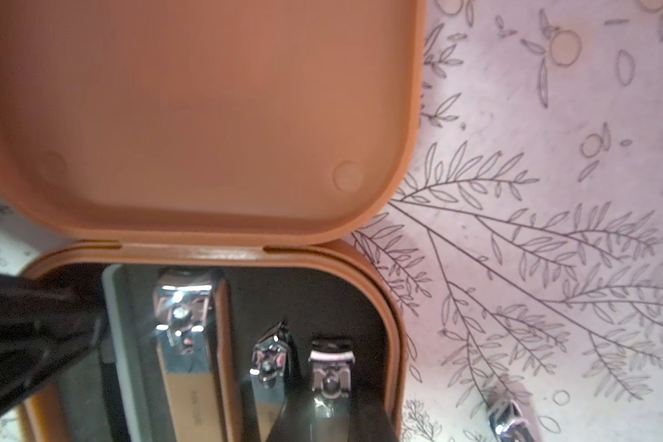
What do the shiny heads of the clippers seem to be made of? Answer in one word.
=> Metal
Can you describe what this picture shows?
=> An open orange case holding shiny nail clippers sits on a pale surface with a leafy branch pattern, with another shiny metal item lying outside the case.
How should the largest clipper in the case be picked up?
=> Grip it by the sides of its handle and lift it straight up out of the case, keeping clear of the cutting edge.
distance from fingertips to the pointed clipper at pixel 271,369?
=> The pointed clipper at pixel 271,369 is 2.3 centimetres away.
Test item: indicate whether the point at pixel 125,369 is located left or right of the gripper.
=> I'm going with left.
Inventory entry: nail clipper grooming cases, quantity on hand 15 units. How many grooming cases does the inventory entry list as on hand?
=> The entry lists 15 units on hand.
For a straight-on approach to the small clipper at pixel 330,369, what lateral and vertical repositioning does the gripper need first?
=> Roughly 0.0 centimetres to the left and 1.6 centimetres up.
